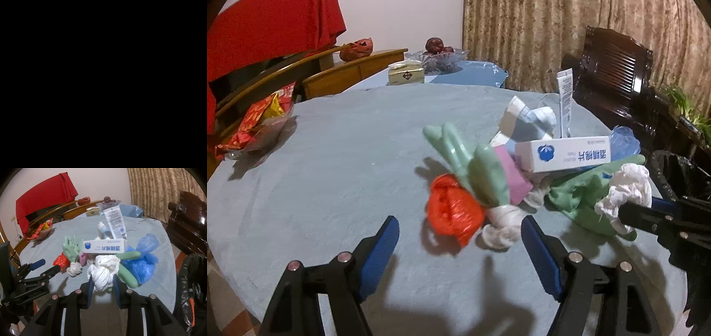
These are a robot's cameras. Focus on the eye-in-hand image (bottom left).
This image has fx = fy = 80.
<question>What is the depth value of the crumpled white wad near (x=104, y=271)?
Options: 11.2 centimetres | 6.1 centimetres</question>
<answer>11.2 centimetres</answer>
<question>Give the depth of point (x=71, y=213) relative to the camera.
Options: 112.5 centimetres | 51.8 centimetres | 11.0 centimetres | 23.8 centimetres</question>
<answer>112.5 centimetres</answer>
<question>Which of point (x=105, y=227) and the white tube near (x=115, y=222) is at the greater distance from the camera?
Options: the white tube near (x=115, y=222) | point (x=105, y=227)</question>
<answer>point (x=105, y=227)</answer>
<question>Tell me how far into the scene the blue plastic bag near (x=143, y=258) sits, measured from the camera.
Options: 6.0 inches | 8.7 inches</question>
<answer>6.0 inches</answer>
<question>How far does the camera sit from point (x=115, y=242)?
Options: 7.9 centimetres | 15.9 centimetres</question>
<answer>15.9 centimetres</answer>
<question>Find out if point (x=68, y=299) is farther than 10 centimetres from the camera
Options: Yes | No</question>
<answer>No</answer>
